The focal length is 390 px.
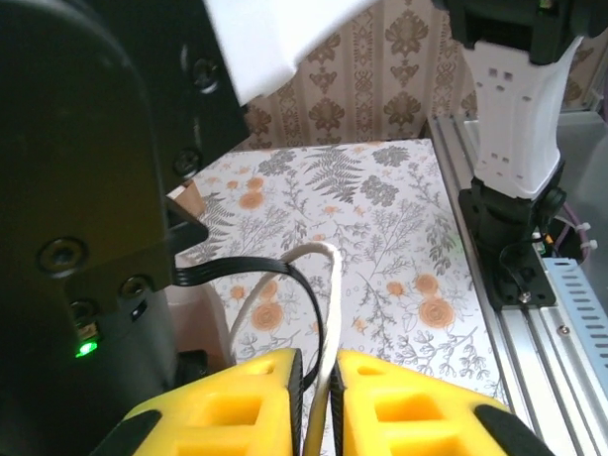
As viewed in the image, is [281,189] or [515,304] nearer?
[515,304]

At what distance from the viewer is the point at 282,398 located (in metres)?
0.068

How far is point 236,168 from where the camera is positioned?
68.9cm

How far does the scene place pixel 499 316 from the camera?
1.453 feet

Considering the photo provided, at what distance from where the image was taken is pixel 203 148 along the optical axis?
0.080m

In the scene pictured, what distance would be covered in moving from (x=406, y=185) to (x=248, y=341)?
1.104 ft

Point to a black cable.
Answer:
[288,271]

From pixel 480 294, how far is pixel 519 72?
0.293 m

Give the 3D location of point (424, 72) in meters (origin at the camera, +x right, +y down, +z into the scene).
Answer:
(0.208, -0.269, 0.660)

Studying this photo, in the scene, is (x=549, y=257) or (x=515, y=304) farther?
(x=549, y=257)

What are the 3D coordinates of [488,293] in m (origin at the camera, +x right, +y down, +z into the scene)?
(0.220, 0.078, 0.454)

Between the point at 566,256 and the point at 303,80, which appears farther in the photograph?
the point at 303,80

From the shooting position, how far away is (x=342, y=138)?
0.769 m

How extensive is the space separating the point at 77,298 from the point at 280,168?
0.616m

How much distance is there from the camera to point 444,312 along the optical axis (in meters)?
0.450

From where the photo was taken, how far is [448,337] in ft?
1.408

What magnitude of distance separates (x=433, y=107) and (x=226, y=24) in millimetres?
706

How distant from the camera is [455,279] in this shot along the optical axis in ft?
1.572
